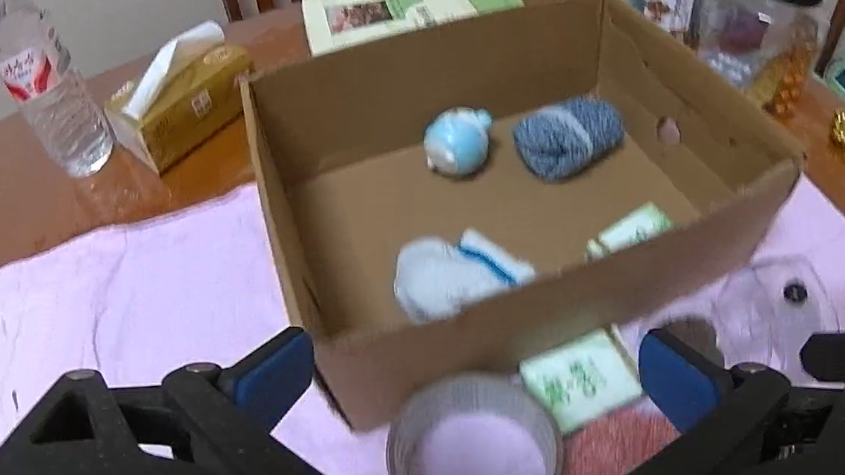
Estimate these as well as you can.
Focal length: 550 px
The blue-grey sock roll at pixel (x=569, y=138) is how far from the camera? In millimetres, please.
384 millimetres.

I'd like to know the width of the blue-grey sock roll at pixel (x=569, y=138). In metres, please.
0.052 metres wide.

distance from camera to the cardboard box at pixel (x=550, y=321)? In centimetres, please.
Its depth is about 26.0 centimetres.

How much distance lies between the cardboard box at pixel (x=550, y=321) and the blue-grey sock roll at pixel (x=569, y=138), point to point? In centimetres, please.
Best guess: 16.4 centimetres.

